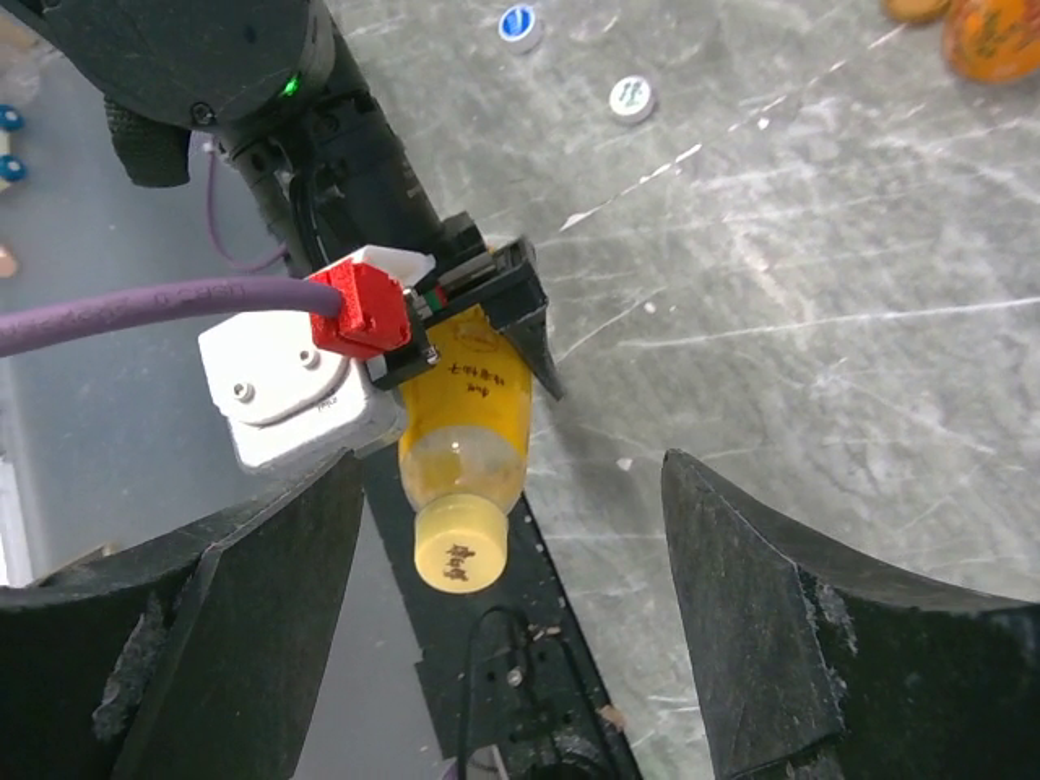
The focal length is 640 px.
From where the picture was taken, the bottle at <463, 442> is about 23 cm away.
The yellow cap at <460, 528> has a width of 3 cm.
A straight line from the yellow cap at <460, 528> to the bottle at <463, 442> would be 4 cm long.
